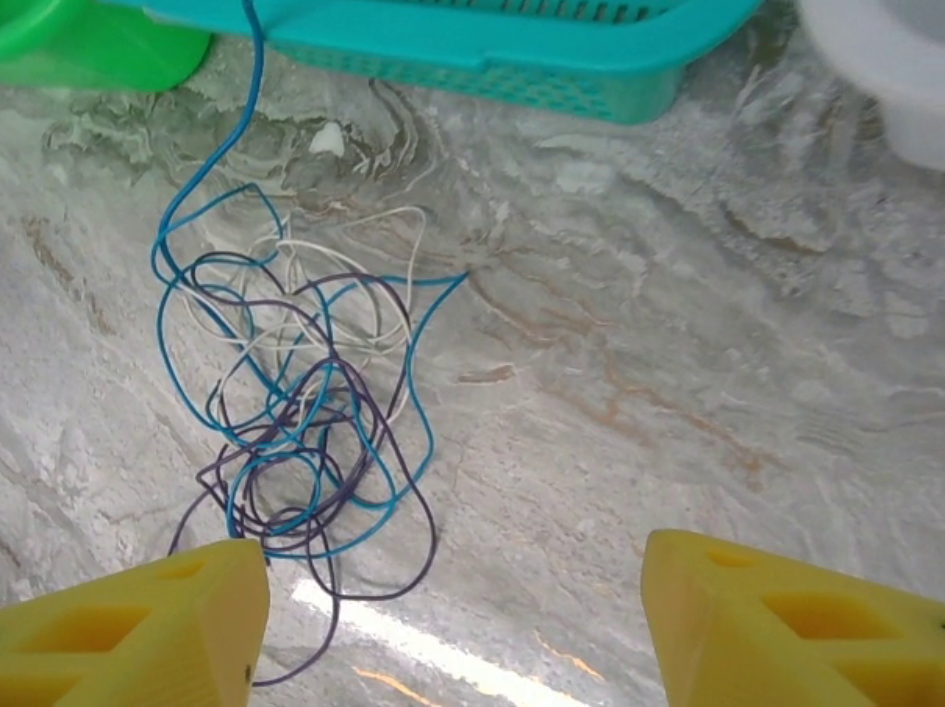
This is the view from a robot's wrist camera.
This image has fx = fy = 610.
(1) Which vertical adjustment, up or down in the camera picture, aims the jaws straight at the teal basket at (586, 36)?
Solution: Up.
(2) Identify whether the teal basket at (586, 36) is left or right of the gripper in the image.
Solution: Right.
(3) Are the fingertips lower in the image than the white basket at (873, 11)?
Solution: Yes.
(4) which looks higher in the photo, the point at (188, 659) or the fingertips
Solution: The fingertips.
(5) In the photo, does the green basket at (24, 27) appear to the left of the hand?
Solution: Yes.
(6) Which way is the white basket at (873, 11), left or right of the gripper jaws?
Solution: Right.
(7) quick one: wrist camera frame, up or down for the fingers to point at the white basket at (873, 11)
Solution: Up.
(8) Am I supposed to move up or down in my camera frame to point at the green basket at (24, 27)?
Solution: Up.
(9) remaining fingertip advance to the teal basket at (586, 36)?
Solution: 9.7 cm.
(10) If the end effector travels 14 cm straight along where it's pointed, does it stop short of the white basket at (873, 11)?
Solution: No.
